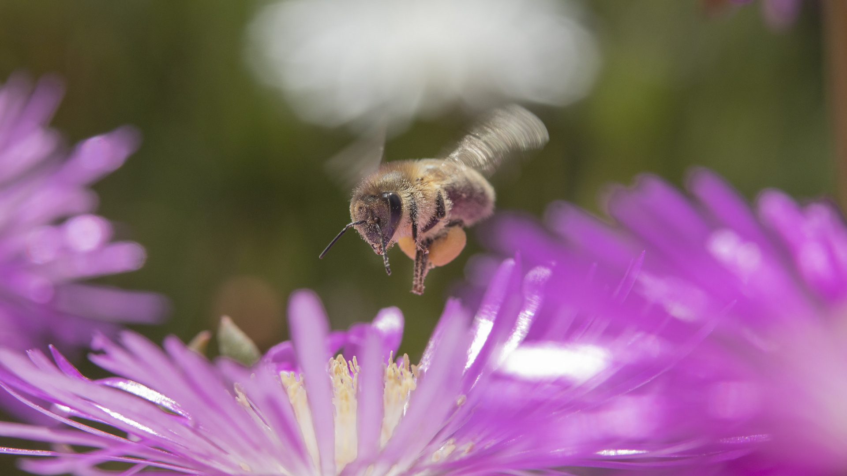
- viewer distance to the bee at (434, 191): 9.0 cm
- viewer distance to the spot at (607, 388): 7.0 cm
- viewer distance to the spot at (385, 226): 8.5 cm
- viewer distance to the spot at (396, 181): 8.9 cm
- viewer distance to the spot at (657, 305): 8.3 cm
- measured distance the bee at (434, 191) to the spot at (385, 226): 0.6 cm
